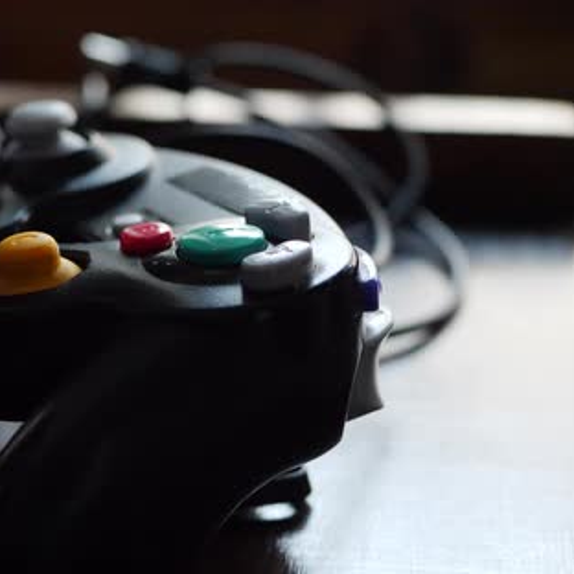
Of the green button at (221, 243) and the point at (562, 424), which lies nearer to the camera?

Closer: the green button at (221, 243)

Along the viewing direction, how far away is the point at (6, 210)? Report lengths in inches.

About 13.0 in.

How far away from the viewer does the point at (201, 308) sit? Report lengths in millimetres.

278 mm or so.

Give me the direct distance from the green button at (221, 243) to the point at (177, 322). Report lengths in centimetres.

I'd say 1.8 cm.

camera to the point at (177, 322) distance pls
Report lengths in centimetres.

Approximately 27.7 cm.

